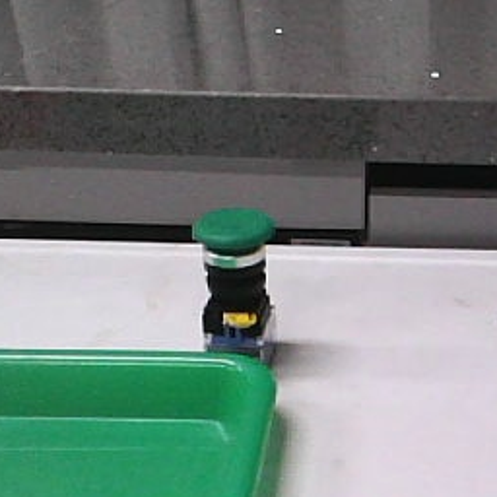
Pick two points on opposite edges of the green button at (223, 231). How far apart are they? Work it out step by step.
True size ≈ 3.7 cm
Endpoints: (193, 231), (274, 231)
Apparent size = 274 − 193 = 81 px
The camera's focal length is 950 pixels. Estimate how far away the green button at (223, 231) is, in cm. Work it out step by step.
Depth = focal length × true size / apparent size = 950 × 3.7 / 81 = 43.4 cm
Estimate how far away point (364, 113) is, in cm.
55.4
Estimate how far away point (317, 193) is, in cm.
59.1
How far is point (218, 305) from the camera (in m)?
0.454
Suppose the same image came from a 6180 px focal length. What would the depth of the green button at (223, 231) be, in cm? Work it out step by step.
Depth = focal length × true size / apparent size = 6180 × 3.7 / 81 = 282.3 cm
